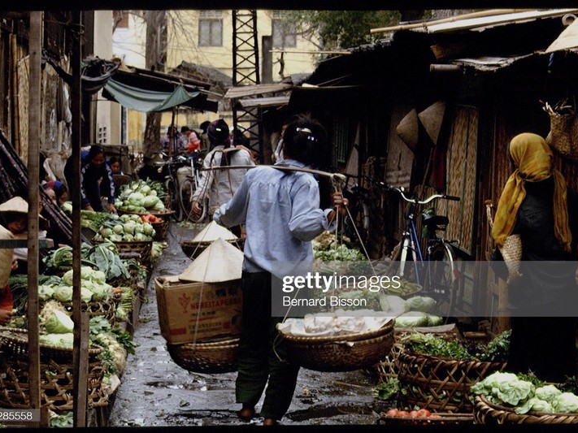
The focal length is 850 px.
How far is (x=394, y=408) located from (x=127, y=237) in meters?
6.09

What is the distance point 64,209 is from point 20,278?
4.98m

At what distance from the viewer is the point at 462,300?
10.3 metres

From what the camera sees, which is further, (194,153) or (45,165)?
(194,153)

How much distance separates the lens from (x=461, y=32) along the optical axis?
9.03 m

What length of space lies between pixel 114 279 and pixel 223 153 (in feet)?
10.4

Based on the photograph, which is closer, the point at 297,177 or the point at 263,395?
the point at 297,177

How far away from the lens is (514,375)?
5.55 m

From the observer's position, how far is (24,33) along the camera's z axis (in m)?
11.7

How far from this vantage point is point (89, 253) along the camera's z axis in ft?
30.1

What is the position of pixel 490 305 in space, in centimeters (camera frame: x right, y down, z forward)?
(222, 98, 936)

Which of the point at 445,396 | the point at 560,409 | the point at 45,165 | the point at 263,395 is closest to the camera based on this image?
the point at 560,409

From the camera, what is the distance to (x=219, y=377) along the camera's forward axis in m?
8.31

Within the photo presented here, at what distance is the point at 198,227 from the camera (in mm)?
19511

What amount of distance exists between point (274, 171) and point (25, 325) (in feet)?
7.21

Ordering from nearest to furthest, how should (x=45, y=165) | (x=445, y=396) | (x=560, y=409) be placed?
(x=560, y=409)
(x=445, y=396)
(x=45, y=165)

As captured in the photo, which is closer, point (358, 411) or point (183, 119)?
point (358, 411)

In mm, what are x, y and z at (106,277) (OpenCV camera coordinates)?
(-1905, 635, 8893)

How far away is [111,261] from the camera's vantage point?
9182mm

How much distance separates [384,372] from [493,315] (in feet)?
6.61

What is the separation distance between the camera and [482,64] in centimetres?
767

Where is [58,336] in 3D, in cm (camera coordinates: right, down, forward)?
(-164, 85, 605)

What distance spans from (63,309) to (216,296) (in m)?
1.45
